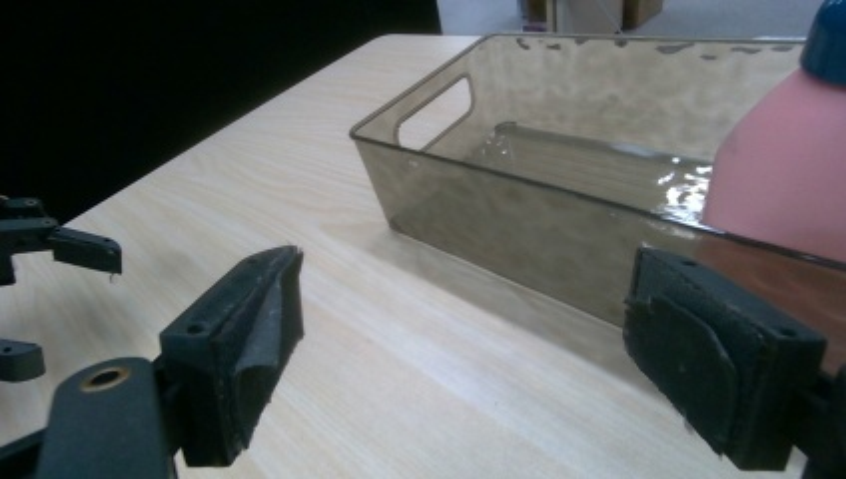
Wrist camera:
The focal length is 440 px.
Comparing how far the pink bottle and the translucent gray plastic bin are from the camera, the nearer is the pink bottle.
